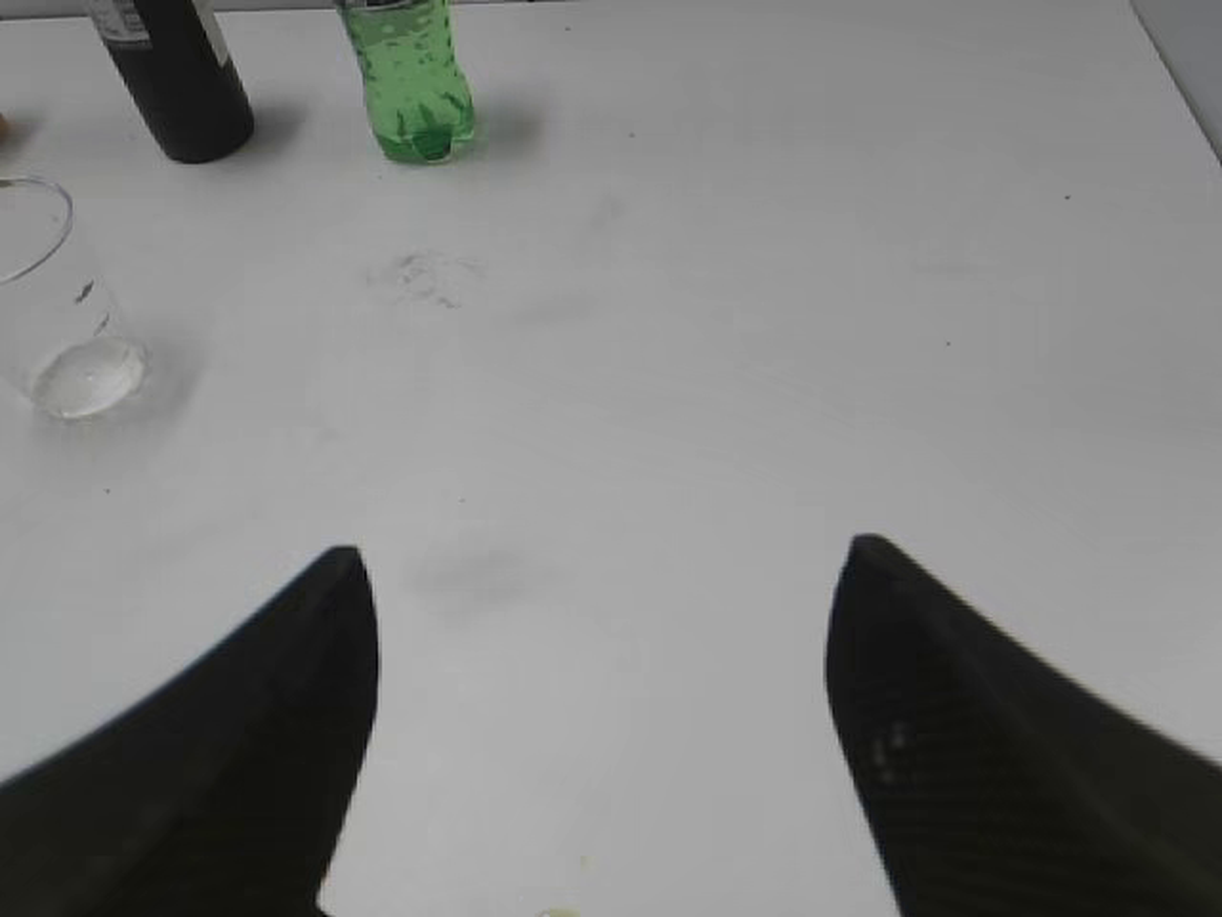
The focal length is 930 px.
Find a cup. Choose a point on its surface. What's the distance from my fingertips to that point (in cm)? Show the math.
Where the fingertips would meet: at (606, 620), depth ~ 12.1 cm
Cup: at (69, 354), depth ~ 41.8 cm
Ahead = object depth - fingertip depth = 41.8 - 12.1 = 29.7 cm
Right of the fingertips ~ -24.0 cm
Down from the fingertips ~ -5.6 cm
Total distance = sqrt(ahead**2 + right**2 + down**2) = sqrt(29.7**2 + (-24.0)**2 + (-5.6)**2) = 38.6 cm
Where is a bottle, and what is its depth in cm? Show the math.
Pixel: (167, 48)
Opposite edges: (129, 91), (224, 42)
Span in pixels = sqrt((224 - 129)**2 + (91 - 42)**2) = 107 px
Physical span ~ 5.9 cm
Depth = focal length * physical span / span in pixels = 930 * 5.9 / 107 = 51.3 cm
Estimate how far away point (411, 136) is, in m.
0.53
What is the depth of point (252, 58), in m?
0.63
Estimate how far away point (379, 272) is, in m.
0.49
